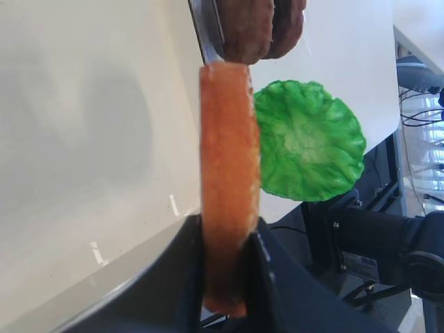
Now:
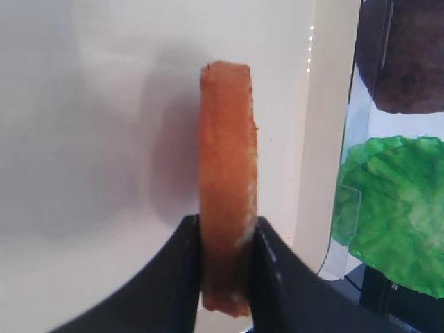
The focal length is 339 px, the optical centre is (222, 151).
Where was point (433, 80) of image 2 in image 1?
[245, 39]
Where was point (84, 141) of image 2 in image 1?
[5, 123]
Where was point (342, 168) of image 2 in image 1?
hidden
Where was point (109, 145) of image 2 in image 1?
[24, 124]
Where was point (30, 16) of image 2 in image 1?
out of view
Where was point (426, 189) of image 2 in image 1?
[287, 120]
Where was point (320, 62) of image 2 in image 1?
[179, 48]
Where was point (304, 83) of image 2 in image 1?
[173, 65]
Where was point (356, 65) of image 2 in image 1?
[211, 45]
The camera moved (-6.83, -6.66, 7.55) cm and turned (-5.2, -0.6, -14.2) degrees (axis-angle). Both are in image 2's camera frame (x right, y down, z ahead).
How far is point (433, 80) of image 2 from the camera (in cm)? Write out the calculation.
Same point in image 1: (245, 39)
Lens distortion: small
Without the rotation = (245, 39) rotated by (5.2, 0.6, 14.2) degrees = (281, 14)
Shift in x = 281 - 433 = -152 px
Pixels from centre = 281 - 222 = 59 px
Depth = (focal length * move right - pixels from centre * move ahead) / shift = (339 * (-6.83) - 59 * 7.55) / (-152) = (-2315.37 - 445.45) / (-152) = -2760.82 / (-152) = 18.2 cm
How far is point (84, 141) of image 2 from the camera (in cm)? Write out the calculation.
Same point in image 1: (5, 123)
Lens distortion: small
Without the rotation = (5, 123) rotated by (5.2, 0.6, 14.2) degrees = (23, 39)
Shift in y = 39 - 141 = -102 px
Pixels from centre = 39 - 151 = -112 px
Depth = (focal length * move down - pixels from centre * move ahead) / shift = (339 * (-6.66) - (-112) * 7.55) / (-102) = (-2257.74 - (-845.6)) / (-102) = -1412.14 / (-102) = 13.8 cm
